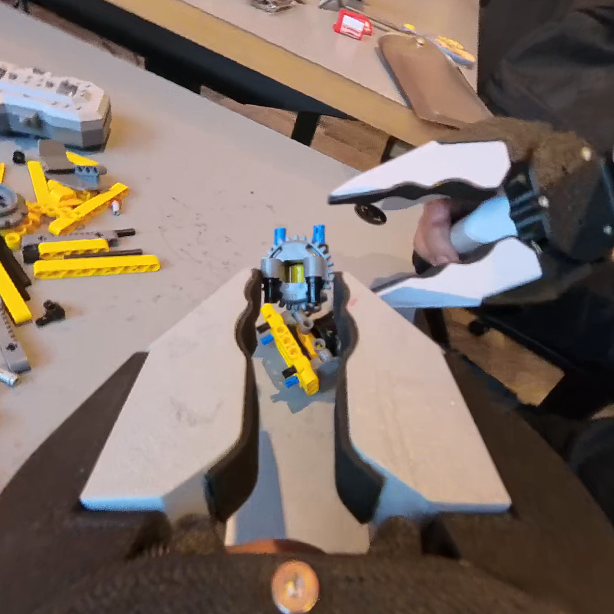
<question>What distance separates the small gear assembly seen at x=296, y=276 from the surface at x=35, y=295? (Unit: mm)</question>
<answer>about 175 mm</answer>
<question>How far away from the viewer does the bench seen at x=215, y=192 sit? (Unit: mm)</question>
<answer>about 346 mm</answer>
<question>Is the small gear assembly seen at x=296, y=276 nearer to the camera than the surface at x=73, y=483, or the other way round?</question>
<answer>the surface at x=73, y=483</answer>
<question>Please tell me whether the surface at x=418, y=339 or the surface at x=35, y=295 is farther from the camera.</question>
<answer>the surface at x=35, y=295</answer>
